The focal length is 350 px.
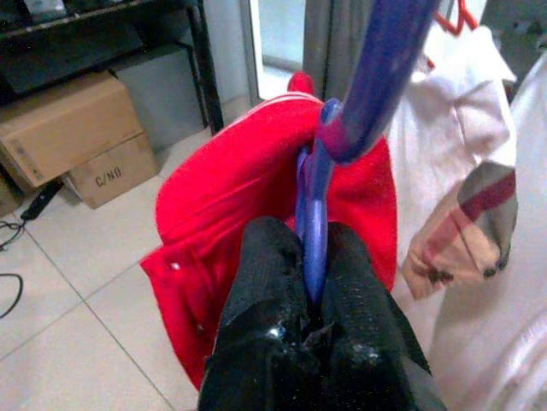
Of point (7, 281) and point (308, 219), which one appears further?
point (7, 281)

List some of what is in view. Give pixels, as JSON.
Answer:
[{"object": "purple hanger", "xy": [359, 95]}]

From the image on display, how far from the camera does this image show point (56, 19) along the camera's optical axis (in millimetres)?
1019

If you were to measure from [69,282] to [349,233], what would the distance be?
3.972ft

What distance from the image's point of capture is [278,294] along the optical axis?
0.062 meters

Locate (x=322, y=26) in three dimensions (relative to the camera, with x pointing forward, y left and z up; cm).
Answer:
(112.0, -16.0, 57.5)

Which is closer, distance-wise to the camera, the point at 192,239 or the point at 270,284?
the point at 270,284

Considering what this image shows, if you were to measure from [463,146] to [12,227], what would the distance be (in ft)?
5.028

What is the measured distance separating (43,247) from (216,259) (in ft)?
4.408

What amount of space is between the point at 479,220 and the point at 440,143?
11.5cm

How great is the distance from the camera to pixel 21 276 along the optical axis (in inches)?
43.88

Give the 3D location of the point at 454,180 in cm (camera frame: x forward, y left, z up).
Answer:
(33.4, -17.6, 2.1)

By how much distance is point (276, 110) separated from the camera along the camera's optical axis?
0.112 m

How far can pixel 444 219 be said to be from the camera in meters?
0.284

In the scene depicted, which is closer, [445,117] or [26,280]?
[445,117]

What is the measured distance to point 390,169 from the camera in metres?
0.131

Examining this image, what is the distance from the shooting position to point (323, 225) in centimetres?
7.4

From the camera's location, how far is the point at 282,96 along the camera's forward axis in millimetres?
121
